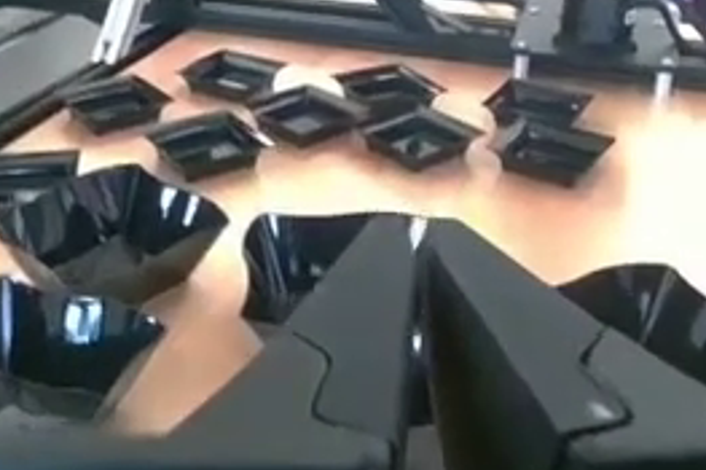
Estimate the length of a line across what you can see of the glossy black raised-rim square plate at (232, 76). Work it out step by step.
True size ≈ 6.4 cm
Edges: (187, 66), (269, 83)
Apparent size = sqrt((269 - 187)^2 + (83 - 66)^2) = 84 px
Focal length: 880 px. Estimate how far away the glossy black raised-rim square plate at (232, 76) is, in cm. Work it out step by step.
Distance = focal length * true size / apparent size = 880 * 6.4 / 84 = 67.0 cm
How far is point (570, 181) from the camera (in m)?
0.51
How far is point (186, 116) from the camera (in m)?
0.58
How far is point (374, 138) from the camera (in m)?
0.55
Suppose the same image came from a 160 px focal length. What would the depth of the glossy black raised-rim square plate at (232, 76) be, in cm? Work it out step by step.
Distance = focal length * true size / apparent size = 160 * 6.4 / 84 = 12.2 cm
